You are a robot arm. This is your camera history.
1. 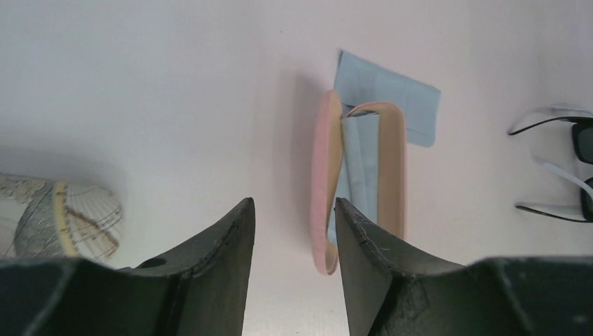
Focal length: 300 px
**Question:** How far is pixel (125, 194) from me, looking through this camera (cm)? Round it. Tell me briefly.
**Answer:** Close to 23cm.

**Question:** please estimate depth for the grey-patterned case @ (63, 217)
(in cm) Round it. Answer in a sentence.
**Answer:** It's roughly 19cm from the lens.

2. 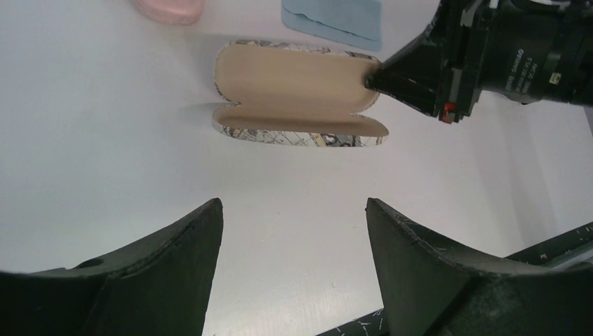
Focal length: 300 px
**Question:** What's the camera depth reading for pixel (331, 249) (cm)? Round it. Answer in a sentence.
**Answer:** That's 31cm.

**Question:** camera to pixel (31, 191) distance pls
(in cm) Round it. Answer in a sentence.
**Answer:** It's about 22cm away.

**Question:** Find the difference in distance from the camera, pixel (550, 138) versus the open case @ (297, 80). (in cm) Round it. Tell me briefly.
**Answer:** Roughly 23cm farther from the camera.

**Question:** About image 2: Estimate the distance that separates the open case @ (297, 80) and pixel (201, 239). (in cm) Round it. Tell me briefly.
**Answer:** roughly 20cm

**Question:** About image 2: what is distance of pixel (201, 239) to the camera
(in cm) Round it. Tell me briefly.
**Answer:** Close to 11cm.

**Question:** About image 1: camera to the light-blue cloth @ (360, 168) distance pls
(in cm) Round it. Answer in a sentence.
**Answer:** I'd say 29cm.

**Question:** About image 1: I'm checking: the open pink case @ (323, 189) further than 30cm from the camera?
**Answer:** No

